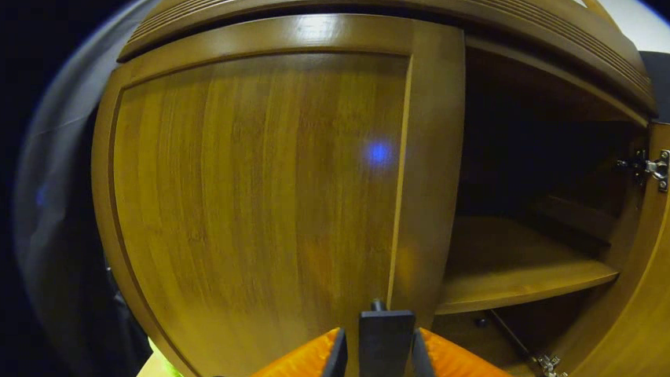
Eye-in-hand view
**Question:** What is the depth value of the point at (375, 71)?
**Answer:** 4.8 inches.

**Question:** I'd like the distance from the camera to the point at (369, 138).
**Answer:** 5.1 inches.

**Question:** depth of the point at (532, 312)
**Answer:** 11.2 inches.

**Question:** I'm trying to figure out if the point at (371, 47) or the point at (422, 302) is closer to the camera. Which?
**Answer:** The point at (371, 47).

**Question:** Compute the depth of the point at (563, 209) in camera coordinates.
**Answer:** 10.2 inches.

